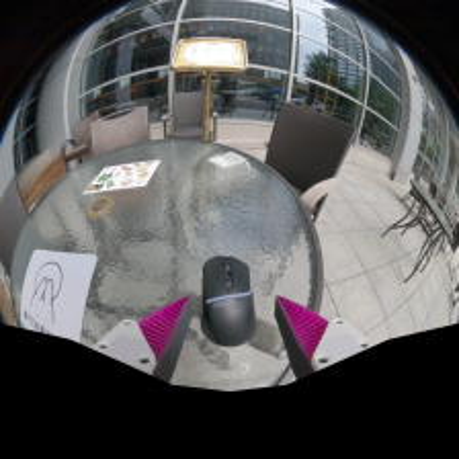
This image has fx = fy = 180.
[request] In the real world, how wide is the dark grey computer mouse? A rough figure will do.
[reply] 5cm
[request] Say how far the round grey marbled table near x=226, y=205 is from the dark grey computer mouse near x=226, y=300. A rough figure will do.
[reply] 21cm
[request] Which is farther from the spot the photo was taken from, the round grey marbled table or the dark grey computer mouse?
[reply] the round grey marbled table
